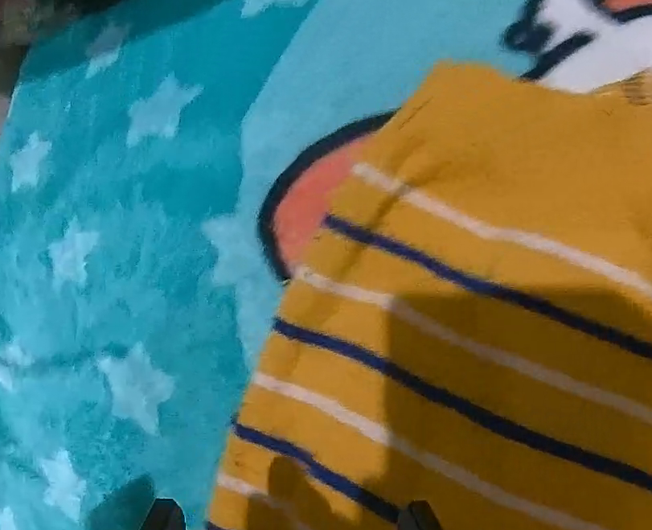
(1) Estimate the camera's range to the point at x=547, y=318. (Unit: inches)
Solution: 6 in.
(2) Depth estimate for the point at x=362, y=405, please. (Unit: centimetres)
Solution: 18 cm.
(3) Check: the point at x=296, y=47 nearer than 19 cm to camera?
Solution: No.
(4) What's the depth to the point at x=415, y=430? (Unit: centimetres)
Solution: 17 cm.
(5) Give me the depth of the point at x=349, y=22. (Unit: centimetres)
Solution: 25 cm.
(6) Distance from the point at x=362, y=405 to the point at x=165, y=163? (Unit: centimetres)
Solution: 19 cm.
